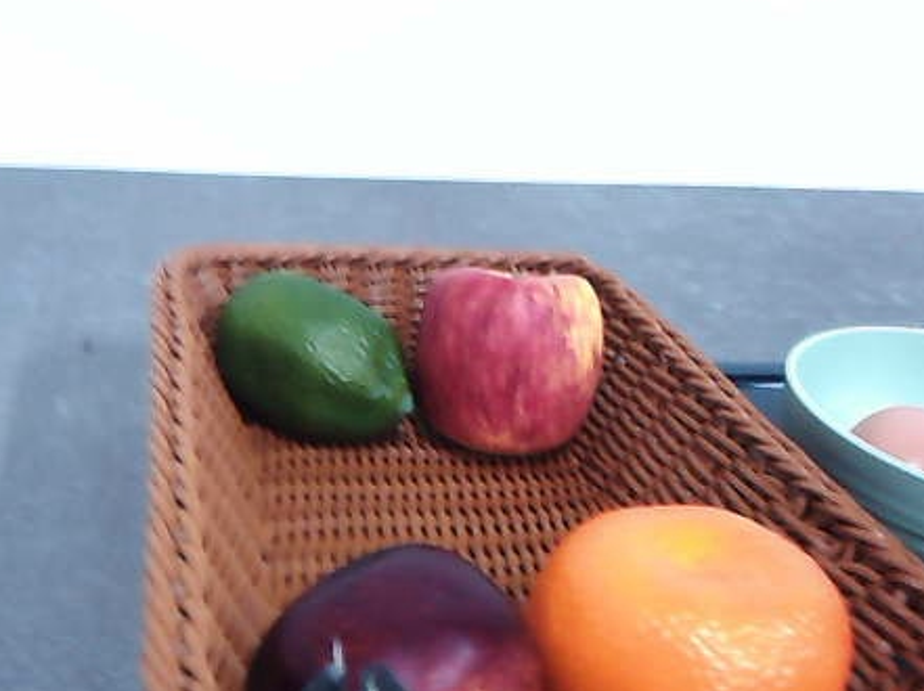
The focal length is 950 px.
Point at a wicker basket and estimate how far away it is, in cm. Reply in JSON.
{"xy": [258, 511], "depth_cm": 32.6}
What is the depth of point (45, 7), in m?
0.614
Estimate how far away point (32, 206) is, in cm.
61.0
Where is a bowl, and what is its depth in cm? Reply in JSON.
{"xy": [849, 373], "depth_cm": 38.5}
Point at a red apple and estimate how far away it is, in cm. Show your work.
Pixel: (510, 344)
Edge pixels: (417, 356), (601, 368)
Apparent span = √((601 − 417)² + (368 − 356)²) = 184 px
Physical span ≈ 6.7 cm
Distance = focal length × physical span / apparent span = 950 × 6.7 / 184 = 34.6 cm
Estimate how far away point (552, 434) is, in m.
0.348
